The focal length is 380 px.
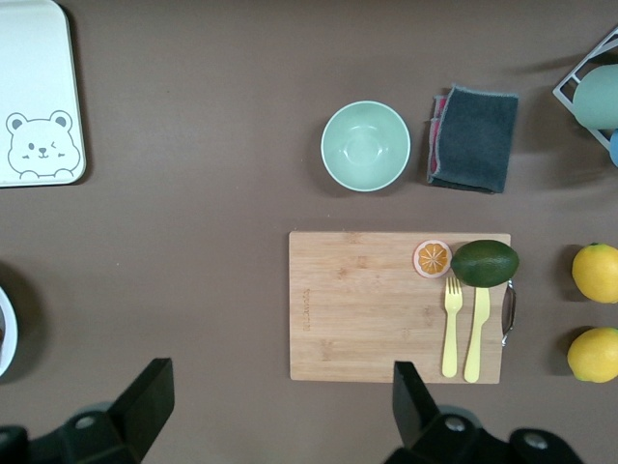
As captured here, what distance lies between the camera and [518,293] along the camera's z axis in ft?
1.88

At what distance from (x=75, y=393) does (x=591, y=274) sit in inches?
32.84

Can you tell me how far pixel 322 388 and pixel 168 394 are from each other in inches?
19.95

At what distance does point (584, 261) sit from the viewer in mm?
527

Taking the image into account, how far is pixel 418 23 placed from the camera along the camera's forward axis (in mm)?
529

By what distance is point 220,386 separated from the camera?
2.026 ft

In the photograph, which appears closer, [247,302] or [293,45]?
[293,45]

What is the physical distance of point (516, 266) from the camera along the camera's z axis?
1.639 ft

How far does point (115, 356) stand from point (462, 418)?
2.141 feet

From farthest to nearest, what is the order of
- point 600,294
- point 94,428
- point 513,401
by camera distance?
point 513,401 > point 600,294 > point 94,428

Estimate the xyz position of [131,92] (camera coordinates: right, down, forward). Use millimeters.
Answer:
(-272, -214, 562)

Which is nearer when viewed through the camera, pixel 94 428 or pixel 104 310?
pixel 94 428

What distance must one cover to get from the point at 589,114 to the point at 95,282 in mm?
758

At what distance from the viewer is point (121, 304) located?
23.93 inches

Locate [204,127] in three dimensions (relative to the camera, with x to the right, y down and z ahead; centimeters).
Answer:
(-16.2, -16.1, 56.3)

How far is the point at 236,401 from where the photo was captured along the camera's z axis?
0.62 m

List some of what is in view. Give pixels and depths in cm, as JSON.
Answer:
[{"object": "wooden cutting board", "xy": [396, 304], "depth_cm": 56.9}]

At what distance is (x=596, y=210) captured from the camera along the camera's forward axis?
550 mm
